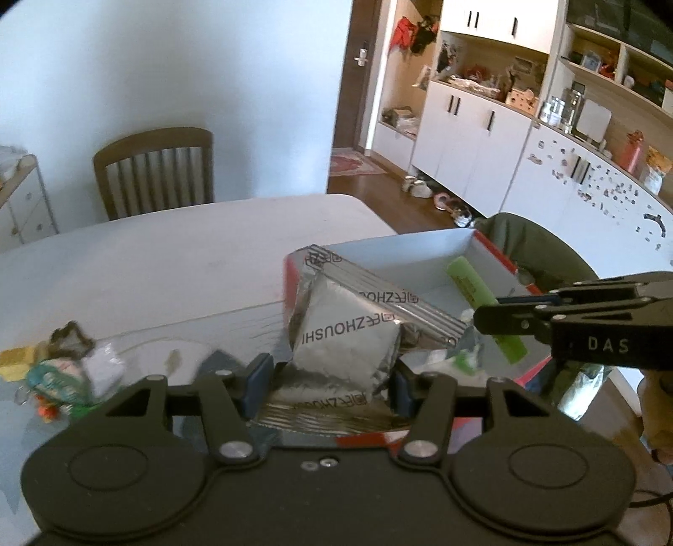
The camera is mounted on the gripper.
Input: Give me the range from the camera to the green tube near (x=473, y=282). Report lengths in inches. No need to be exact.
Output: 8 in
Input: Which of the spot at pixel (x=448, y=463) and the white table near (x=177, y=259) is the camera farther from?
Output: the white table near (x=177, y=259)
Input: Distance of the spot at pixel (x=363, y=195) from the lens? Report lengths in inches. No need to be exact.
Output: 93 in
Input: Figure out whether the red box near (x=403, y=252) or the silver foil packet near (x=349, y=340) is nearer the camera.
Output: the silver foil packet
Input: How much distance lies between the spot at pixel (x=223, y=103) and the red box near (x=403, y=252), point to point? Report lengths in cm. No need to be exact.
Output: 102 cm
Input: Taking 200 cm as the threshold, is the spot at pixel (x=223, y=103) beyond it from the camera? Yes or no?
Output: no
